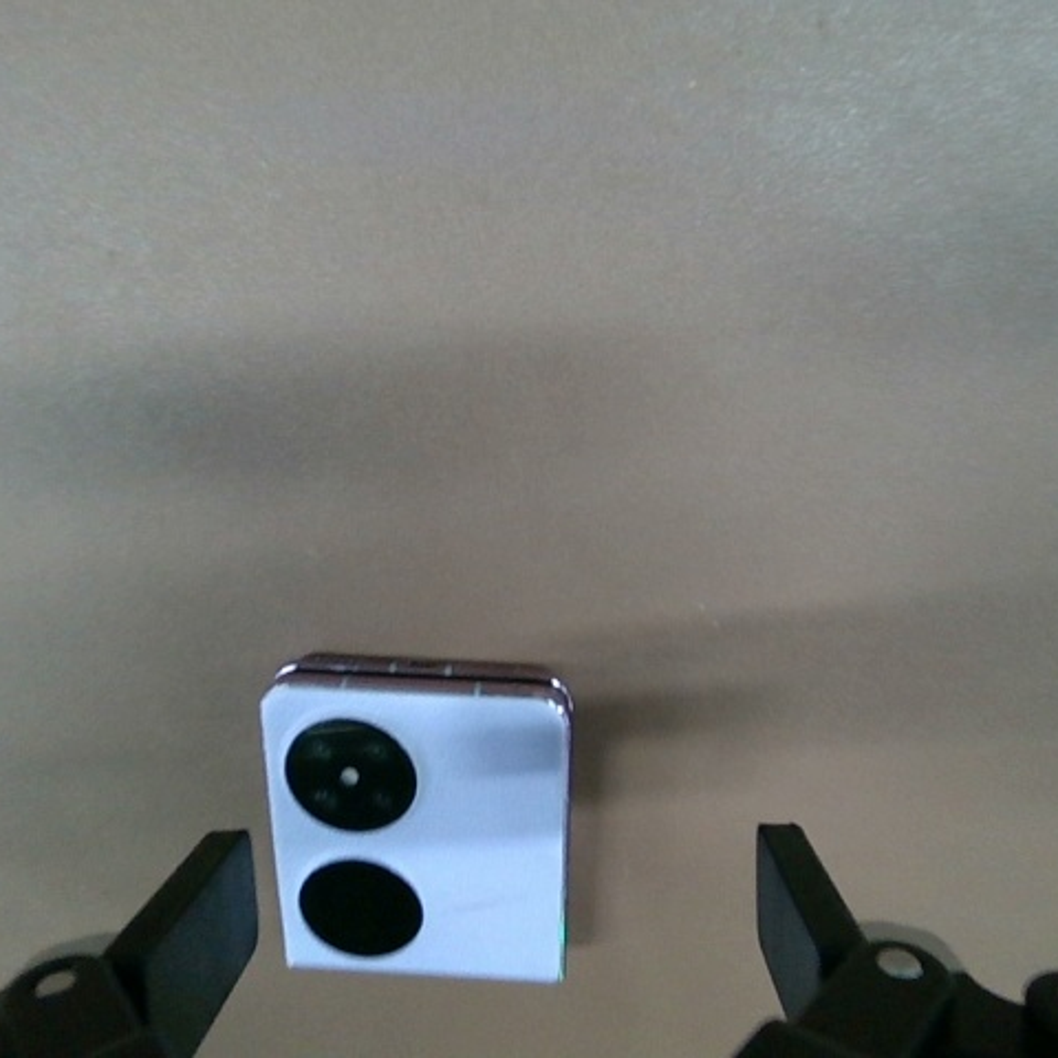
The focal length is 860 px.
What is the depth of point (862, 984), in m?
0.100
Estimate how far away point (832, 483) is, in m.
0.190
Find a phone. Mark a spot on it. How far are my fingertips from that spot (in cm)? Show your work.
Where the fingertips would meet: at (507, 843), depth ≈ 16.4 cm
Phone: at (417, 772), depth ≈ 19.9 cm
Ahead = object depth − fingertip depth = 19.9 − 16.4 = 3.5 cm
Right of the fingertips ≈ -2.3 cm
Down from the fingertips ≈ -0.4 cm
Total distance = √(ahead² + right² + down²) = √(3.5² + (-2.3)² + (-0.4)²) = 4.2 cm
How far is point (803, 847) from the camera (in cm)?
13.7
